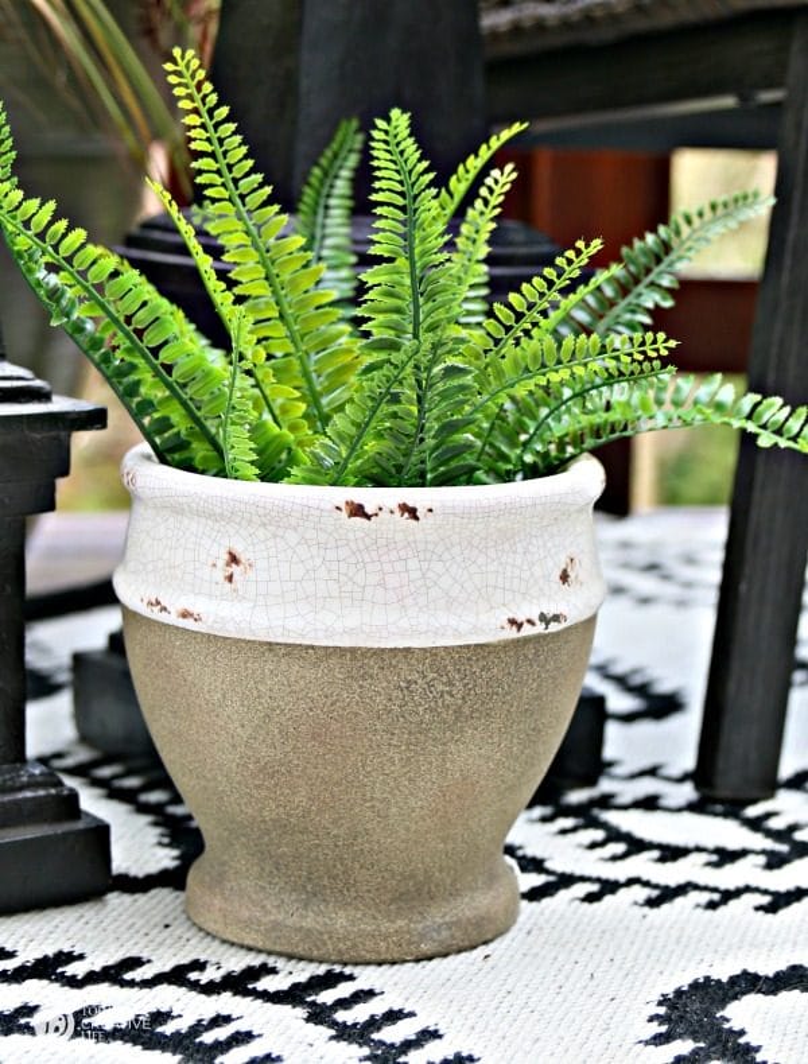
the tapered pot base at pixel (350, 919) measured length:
5 in
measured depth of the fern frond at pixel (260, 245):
40 in
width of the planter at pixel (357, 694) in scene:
7 in
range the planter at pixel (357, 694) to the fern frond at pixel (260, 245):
7 in
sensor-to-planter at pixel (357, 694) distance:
39 in
